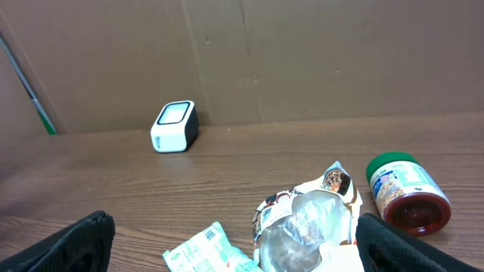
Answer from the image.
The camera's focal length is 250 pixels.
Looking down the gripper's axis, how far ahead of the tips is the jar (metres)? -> ~0.131 metres
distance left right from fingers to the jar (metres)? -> 0.179 metres right
